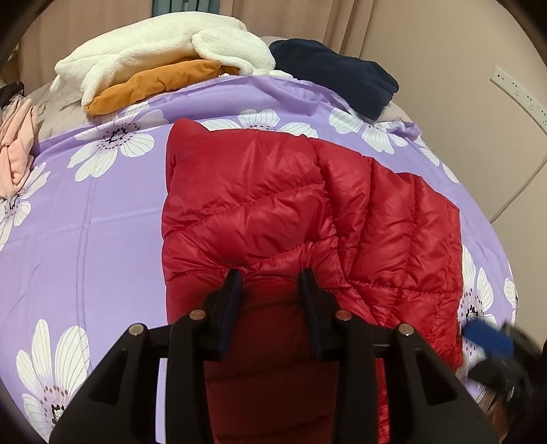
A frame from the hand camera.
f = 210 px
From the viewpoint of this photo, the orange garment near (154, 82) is 29.3 cm away.
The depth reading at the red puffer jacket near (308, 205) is 12.1 cm.
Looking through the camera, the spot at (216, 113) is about 37.3 cm away.
